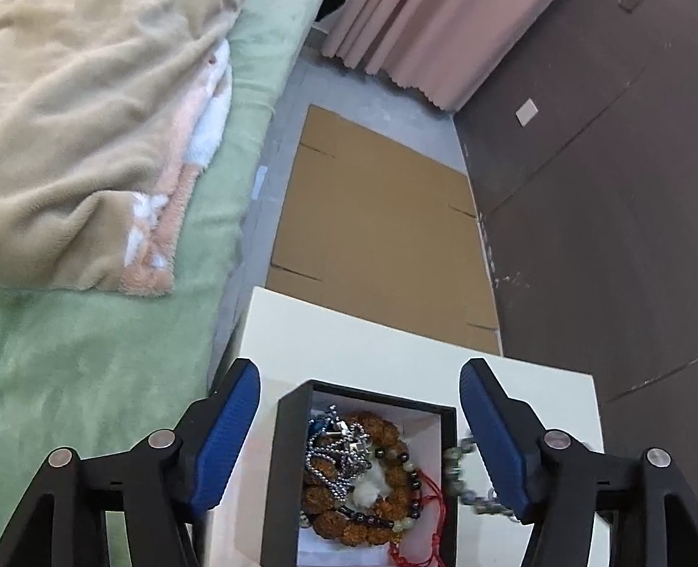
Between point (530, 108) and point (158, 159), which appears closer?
point (158, 159)

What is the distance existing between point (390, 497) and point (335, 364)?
0.105 meters

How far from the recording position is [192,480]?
0.067 meters

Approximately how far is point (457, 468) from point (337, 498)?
76 mm

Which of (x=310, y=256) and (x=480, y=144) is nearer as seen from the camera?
(x=310, y=256)

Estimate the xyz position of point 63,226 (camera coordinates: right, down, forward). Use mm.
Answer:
(-176, -32, 179)

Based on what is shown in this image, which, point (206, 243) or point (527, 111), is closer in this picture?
point (206, 243)

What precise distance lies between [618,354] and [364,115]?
114.4 centimetres

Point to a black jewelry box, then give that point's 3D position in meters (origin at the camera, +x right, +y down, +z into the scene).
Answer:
[287,477], at (-0.034, 0.105, 0.181)

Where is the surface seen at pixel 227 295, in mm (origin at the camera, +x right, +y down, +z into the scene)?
(-96, 10, 286)

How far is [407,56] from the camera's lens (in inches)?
52.32

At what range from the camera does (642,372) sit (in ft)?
1.970

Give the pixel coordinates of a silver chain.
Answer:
[337,451]

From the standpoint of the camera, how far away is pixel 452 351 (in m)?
0.333

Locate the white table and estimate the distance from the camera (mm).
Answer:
(354, 343), 291 mm

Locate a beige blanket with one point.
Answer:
(18, 86)

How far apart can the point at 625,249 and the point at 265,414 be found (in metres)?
0.876

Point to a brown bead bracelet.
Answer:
[385, 434]

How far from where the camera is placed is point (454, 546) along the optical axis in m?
0.181

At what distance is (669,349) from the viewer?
553mm

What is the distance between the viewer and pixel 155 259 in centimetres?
22.8

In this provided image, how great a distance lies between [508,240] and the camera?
3.670 feet

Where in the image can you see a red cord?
(443, 513)
